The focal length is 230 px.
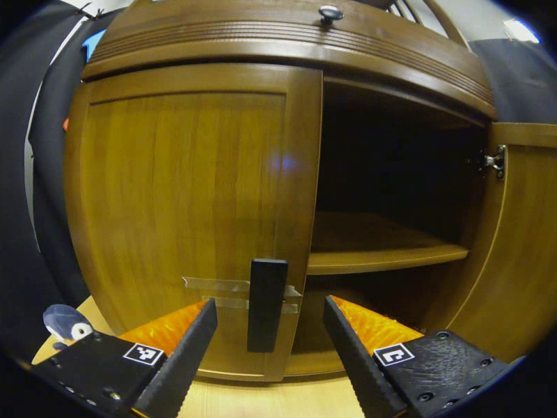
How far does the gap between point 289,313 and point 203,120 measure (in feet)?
0.760

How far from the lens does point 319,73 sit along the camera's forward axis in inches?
6.33

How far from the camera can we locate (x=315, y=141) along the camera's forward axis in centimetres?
18.0

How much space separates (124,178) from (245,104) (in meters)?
0.131

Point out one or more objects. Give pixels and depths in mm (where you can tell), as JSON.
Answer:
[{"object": "dark vertical handle", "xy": [266, 304], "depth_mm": 176}, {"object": "wooden shoe cabinet", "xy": [287, 26]}, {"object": "bare shelf", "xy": [385, 256], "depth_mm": 235}]

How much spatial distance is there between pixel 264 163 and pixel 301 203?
0.051 m

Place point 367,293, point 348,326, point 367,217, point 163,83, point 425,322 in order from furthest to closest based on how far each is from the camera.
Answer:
point 367,293 → point 367,217 → point 425,322 → point 163,83 → point 348,326

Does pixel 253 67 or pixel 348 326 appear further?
pixel 253 67

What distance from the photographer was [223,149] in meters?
0.173

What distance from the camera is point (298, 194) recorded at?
192mm

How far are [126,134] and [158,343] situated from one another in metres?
0.185

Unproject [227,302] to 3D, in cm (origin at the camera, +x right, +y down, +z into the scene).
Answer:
(-5.4, 11.3, 21.4)

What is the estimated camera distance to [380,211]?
1.595ft

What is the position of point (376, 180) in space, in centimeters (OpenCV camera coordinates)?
(24.3, -8.0, 51.1)

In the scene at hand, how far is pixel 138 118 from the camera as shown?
0.153 meters

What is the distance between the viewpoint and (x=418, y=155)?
35.8 cm

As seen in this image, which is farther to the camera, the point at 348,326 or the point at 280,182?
the point at 280,182

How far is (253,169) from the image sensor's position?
0.594ft
